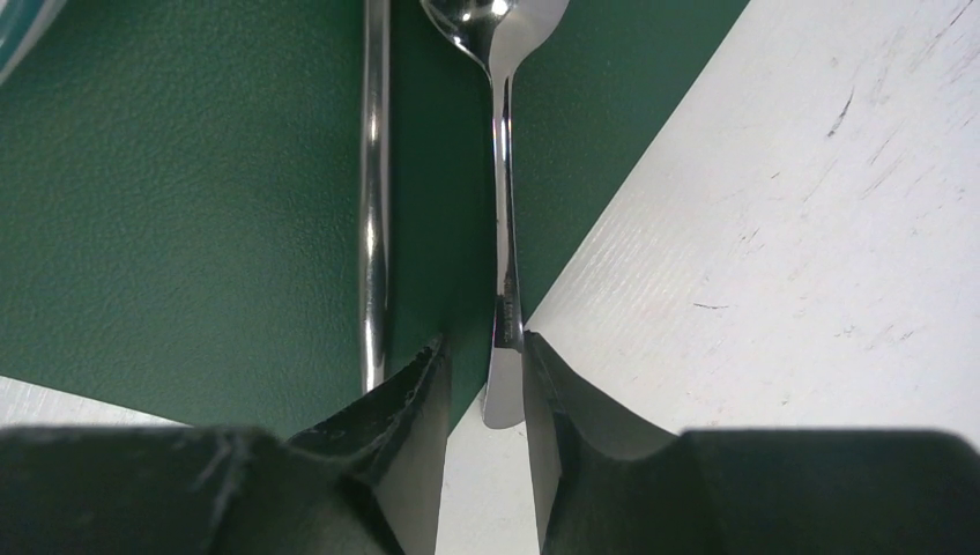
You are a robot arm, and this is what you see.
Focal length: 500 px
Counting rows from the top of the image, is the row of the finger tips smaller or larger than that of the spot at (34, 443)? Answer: smaller
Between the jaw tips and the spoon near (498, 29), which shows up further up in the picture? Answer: the spoon near (498, 29)
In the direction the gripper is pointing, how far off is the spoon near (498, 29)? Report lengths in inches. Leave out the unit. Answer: 1.3
